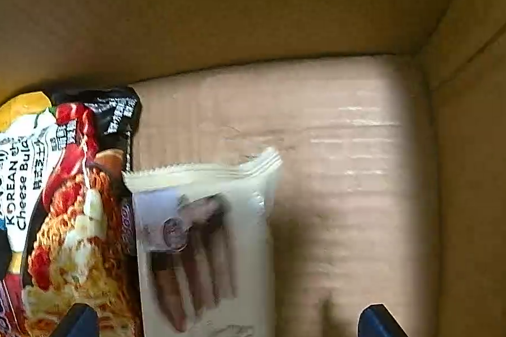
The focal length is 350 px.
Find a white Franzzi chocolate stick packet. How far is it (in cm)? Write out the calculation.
Pixel: (202, 237)
Edge pixels: (140, 293), (273, 283)
Span in pixels = sqrt((273 - 140)**2 + (293 - 283)**2) = 133 px
Actual span ~ 5.8 cm
Distance from the camera = focal length * actual span / span in pixels = 350 * 5.8 / 133 = 15.3 cm
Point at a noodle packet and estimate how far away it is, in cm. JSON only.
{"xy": [46, 163], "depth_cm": 15.4}
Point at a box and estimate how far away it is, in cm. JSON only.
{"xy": [388, 33], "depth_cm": 12.7}
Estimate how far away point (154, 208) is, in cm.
14.6
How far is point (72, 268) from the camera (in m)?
0.154
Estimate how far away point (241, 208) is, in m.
0.138
